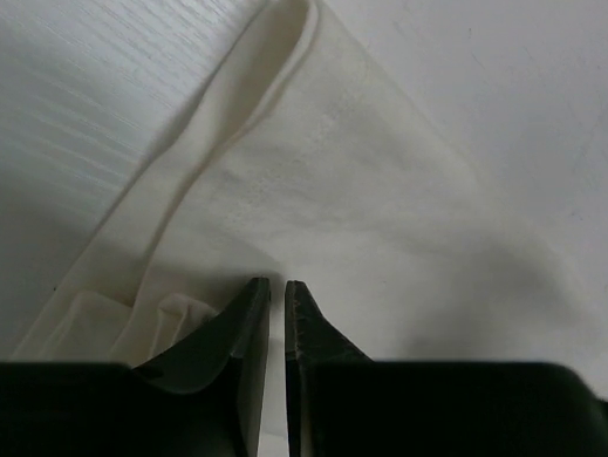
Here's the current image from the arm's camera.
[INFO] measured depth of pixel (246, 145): 11.8 cm
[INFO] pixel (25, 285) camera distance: 11.5 cm
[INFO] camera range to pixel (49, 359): 11.9 cm
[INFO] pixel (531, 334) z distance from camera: 26.1 cm
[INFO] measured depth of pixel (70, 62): 10.3 cm
